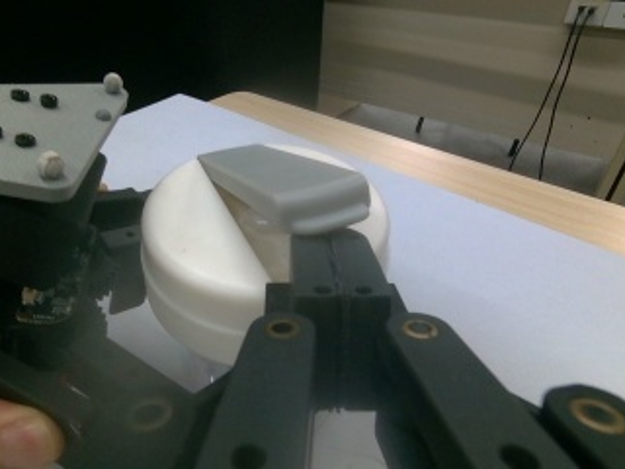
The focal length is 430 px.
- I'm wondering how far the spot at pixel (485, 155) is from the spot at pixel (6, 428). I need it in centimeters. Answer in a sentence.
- That's roughly 193.3 centimetres.
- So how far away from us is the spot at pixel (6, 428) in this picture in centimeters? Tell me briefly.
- About 9.5 centimetres from the camera.
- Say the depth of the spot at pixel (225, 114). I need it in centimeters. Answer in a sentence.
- Its depth is about 48.6 centimetres.
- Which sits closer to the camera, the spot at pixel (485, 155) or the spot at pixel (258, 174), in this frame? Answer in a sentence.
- The spot at pixel (258, 174) is the nearer one.
